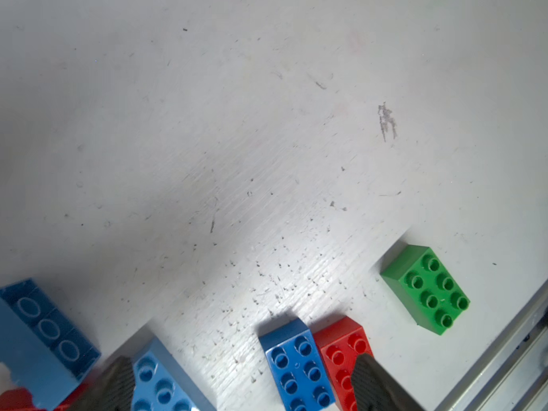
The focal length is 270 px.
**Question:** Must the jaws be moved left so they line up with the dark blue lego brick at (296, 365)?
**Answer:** No

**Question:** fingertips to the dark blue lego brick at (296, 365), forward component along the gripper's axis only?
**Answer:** Approximately 4.5 centimetres

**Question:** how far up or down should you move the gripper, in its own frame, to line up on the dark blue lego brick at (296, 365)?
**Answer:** Down: 6.2 centimetres

